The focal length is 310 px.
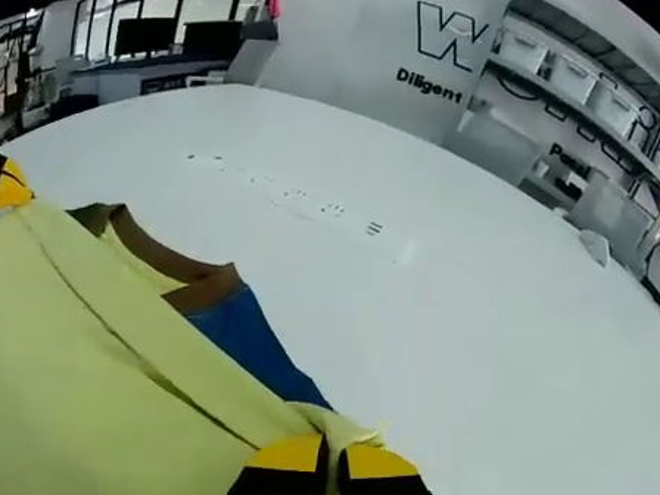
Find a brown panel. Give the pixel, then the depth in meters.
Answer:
[171, 273], 0.175 meters

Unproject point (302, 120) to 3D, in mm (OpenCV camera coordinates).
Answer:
(-53, -259, 591)

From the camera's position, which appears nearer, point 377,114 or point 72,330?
point 72,330

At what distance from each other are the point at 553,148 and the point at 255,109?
2.28m

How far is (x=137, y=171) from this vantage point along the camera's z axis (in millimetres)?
286

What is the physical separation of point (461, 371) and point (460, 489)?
78 millimetres

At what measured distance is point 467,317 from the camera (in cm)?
21.9

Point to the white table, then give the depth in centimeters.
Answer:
(457,313), 22.0 centimeters

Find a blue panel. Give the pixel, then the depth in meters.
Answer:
(258, 349), 0.149 meters

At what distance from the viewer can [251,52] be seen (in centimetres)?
180.4

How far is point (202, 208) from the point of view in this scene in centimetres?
25.0

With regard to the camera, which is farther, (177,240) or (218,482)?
(177,240)

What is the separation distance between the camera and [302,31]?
7.034ft

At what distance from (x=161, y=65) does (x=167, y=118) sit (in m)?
1.78

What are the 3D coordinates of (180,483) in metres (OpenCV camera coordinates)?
(-0.059, 0.089, 0.084)

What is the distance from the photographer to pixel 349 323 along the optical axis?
18.5 centimetres

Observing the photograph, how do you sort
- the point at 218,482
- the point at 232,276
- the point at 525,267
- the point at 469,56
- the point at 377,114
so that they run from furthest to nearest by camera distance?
the point at 377,114 → the point at 469,56 → the point at 525,267 → the point at 232,276 → the point at 218,482

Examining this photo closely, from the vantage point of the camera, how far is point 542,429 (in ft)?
0.48

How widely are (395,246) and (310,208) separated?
0.09 metres

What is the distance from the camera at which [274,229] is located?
248mm

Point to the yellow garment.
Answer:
(59, 401)
